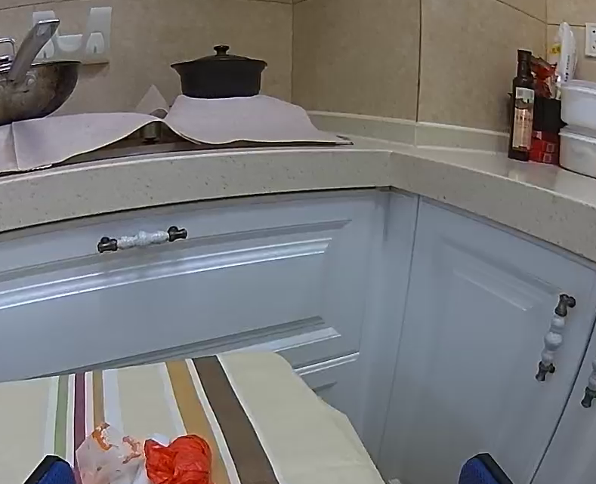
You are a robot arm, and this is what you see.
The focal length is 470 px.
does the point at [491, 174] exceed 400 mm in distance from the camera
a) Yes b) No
a
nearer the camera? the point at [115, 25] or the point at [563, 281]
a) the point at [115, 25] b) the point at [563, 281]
b
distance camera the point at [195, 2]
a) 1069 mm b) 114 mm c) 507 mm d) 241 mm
a
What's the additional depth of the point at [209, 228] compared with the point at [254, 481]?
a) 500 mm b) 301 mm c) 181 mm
b
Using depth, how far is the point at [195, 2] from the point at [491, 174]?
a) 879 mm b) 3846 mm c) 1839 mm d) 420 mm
a
